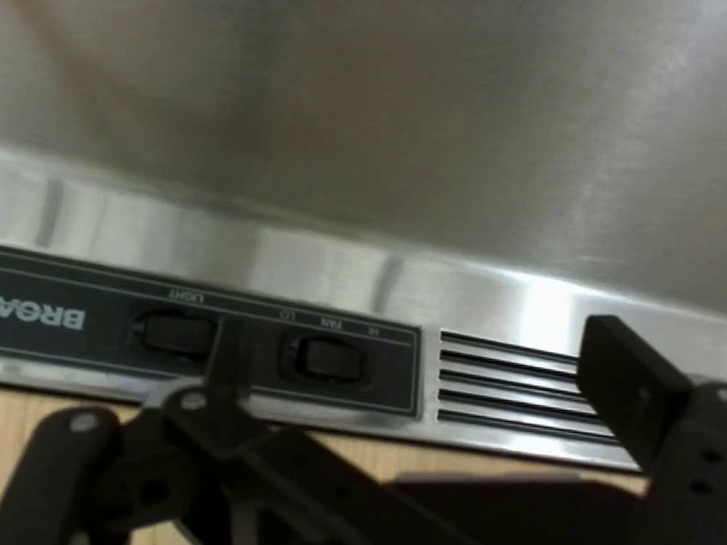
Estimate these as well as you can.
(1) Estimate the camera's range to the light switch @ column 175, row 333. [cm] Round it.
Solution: 17 cm
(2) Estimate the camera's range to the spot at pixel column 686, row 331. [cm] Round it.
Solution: 25 cm
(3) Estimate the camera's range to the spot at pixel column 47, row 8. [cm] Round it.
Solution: 14 cm
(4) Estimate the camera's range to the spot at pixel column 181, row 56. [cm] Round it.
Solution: 15 cm
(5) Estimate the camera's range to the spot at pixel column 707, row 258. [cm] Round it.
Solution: 23 cm
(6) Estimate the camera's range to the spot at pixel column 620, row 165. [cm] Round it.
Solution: 19 cm
